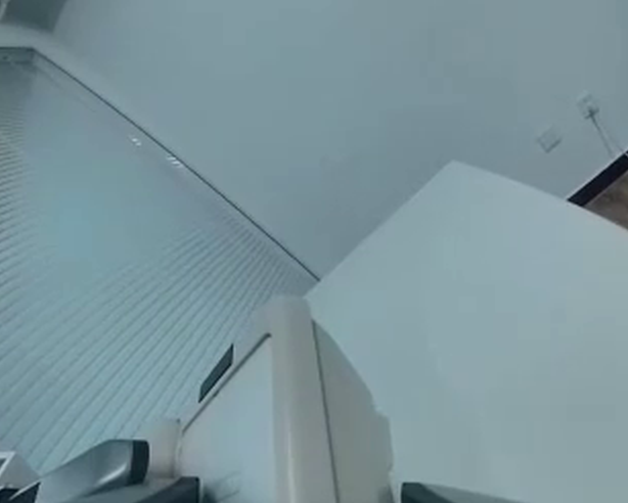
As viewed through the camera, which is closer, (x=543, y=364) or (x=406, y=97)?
(x=543, y=364)

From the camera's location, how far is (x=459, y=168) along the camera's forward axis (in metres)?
0.557

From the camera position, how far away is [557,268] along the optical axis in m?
0.197

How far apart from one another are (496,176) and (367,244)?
304 millimetres

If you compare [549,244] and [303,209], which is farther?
[303,209]

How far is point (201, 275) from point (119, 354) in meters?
0.371

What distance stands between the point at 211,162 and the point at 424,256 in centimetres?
102.7

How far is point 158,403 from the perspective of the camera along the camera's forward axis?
47.9 centimetres

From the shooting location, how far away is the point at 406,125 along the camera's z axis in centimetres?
115.3

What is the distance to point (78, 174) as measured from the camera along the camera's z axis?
762mm

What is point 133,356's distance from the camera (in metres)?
0.514

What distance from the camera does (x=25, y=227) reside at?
0.523 m

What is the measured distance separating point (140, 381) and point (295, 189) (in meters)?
0.903

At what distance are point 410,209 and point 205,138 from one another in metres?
0.903

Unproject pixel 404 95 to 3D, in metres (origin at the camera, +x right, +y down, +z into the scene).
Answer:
(0.334, -0.591, 1.130)

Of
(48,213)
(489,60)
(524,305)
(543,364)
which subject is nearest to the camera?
(543,364)

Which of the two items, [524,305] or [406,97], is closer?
[524,305]

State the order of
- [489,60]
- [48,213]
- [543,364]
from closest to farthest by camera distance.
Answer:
[543,364], [48,213], [489,60]

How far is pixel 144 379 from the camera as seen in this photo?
1.626ft

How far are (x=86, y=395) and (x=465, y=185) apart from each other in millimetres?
702

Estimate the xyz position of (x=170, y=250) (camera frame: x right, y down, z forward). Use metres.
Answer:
(-0.400, -0.014, 0.823)

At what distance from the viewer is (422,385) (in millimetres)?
215

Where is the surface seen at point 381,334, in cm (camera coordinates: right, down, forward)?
(7.5, 8.9, 32.8)
